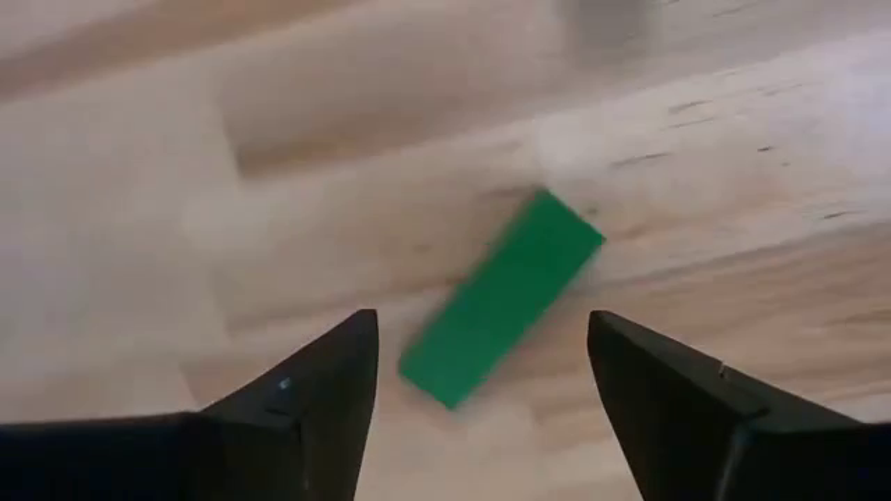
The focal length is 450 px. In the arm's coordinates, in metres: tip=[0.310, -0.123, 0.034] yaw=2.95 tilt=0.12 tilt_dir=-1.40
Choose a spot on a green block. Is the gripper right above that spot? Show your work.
Green block: at (546, 248)
Going straight down, the gripper lands at: (491, 278)
Offset right in the image: about 0.018 m
Offset up in the image: about 0.010 m
Image right, in the arm's axes = (cos(yaw), sin(yaw)) = (cos(2.95), sin(2.95)) = (-0.982, 0.190)
Image up, in the arm's axes = (-sin(yaw), cos(yaw)) = (-0.190, -0.982)
Move = offset right * image right + offset up * image up = 0.018 * (-0.982, 0.190) + 0.010 * (-0.190, -0.982) = (-0.020, -0.006) m
Goal = tip + move = (0.310, -0.123) + (-0.020, -0.006) = (0.290, -0.129) m
Distance to move = sqrt((-0.020)^2 + (-0.006)^2) = 0.021 m
Lined up (within 0.02 m)? 0.021 >= 0.02, so no
